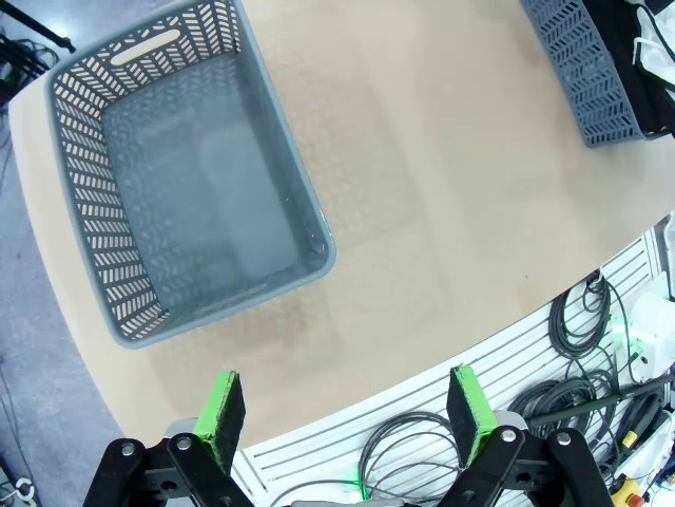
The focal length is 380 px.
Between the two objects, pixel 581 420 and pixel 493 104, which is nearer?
pixel 493 104

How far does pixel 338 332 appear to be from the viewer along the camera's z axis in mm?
457

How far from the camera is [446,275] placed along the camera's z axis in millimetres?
469

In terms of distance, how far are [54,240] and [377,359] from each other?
45.3 centimetres

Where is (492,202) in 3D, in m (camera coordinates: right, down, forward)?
(0.207, -0.071, 0.472)

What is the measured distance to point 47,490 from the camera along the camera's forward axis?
1.200 m

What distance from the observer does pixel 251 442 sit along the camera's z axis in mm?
450

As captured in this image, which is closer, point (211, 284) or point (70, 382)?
point (211, 284)

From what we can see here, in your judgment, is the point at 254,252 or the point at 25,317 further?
the point at 25,317

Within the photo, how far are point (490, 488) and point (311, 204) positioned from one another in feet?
0.910

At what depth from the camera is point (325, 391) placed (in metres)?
0.458

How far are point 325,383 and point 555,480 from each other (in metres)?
0.396

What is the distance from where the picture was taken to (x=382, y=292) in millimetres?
461

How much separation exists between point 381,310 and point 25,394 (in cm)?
165.7

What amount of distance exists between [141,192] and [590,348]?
2.744 ft

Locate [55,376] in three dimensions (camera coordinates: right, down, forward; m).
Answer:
(-1.134, 0.487, 1.202)

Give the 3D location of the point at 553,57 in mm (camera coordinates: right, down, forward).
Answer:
(338, -307, 466)

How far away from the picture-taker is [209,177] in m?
0.428

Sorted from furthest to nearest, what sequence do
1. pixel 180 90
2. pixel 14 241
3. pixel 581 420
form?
pixel 14 241
pixel 581 420
pixel 180 90

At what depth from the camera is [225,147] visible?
428mm

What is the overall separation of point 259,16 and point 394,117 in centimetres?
22.6

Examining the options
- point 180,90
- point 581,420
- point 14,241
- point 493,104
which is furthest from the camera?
point 14,241

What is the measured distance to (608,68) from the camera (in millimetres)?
368
